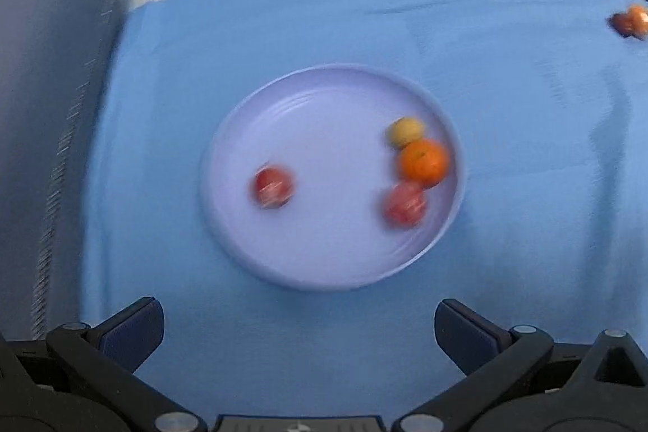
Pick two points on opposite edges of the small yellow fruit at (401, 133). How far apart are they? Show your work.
Physical span: about 3.1 cm
Endpoints: (388, 140), (422, 123)
Span in pixels = sqrt((422 - 388)^2 + (140 - 123)^2) = 38 px
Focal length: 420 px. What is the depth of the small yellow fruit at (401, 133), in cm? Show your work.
Distance from the camera = focal length * physical span / span in pixels = 420 * 3.1 / 38 = 34.3 cm
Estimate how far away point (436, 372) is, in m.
0.260
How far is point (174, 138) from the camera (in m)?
0.379
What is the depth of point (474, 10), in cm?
39.9
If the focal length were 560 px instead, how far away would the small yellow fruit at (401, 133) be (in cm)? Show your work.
Distance from the camera = focal length * physical span / span in pixels = 560 * 3.1 / 38 = 45.7 cm
